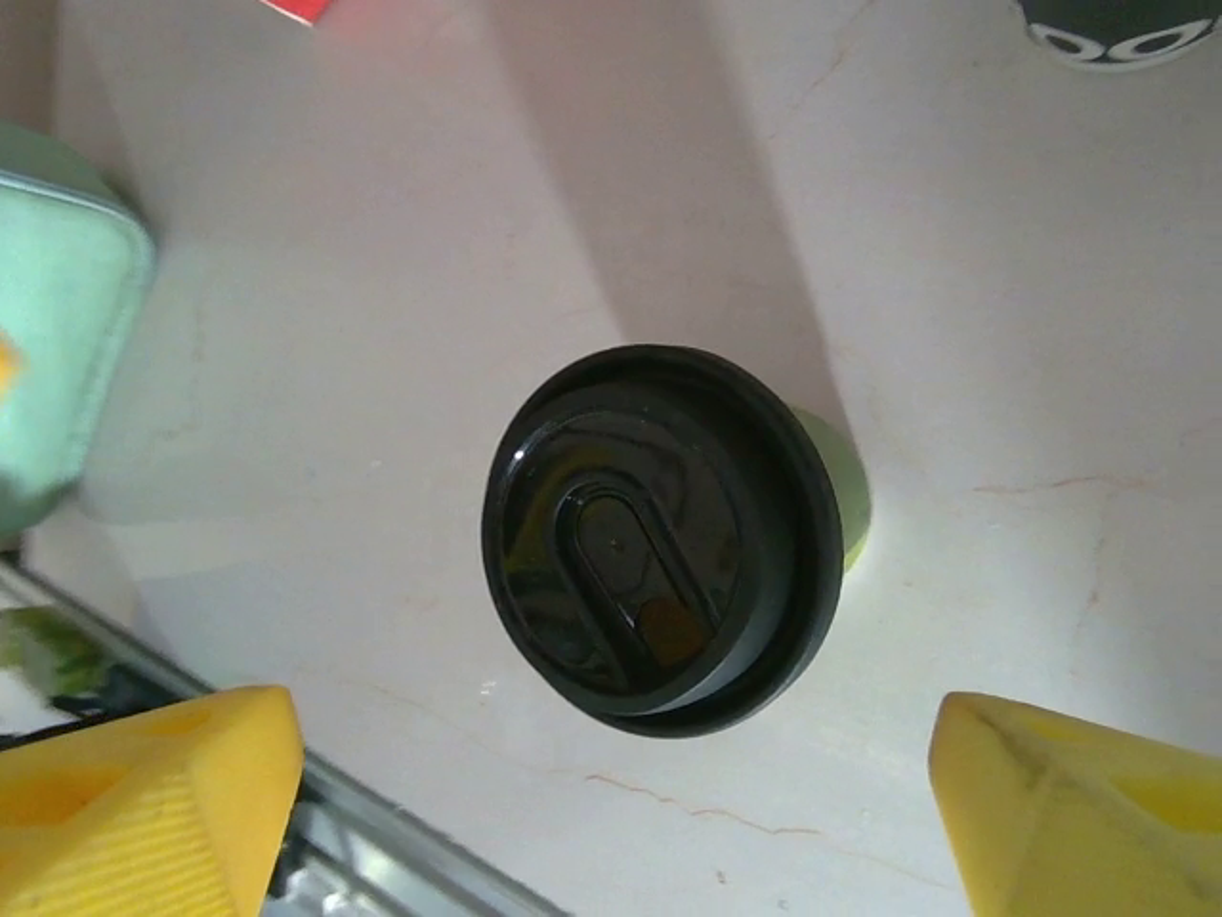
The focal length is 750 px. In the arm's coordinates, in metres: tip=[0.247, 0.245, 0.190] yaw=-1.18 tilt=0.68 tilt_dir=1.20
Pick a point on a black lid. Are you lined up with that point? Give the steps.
Black lid: at (659, 564)
Going straight down, the gripper lands at: (776, 625)
Offset right in the picture ~ -0.024 m
Offset up in the picture ~ 0.010 m
Picture right, in the arm's axes = (cos(yaw), sin(yaw)) = (cos(-1.18), sin(-1.18)) = (0.381, -0.925)
Picture up, in the arm's axes = (-sin(yaw), cos(yaw)) = (0.925, 0.381)
Move = offset right * picture right + offset up * picture up = -0.024 * (0.381, -0.925) + 0.010 * (0.925, 0.381) = (0.000, 0.026) m
Goal = tip + move = (0.247, 0.245) + (0.000, 0.026) = (0.247, 0.271) m
Distance to move = sqrt(0.000**2 + 0.026**2) = 0.026 m
Lined up (within 0.02 m)? 0.026 >= 0.02, so no
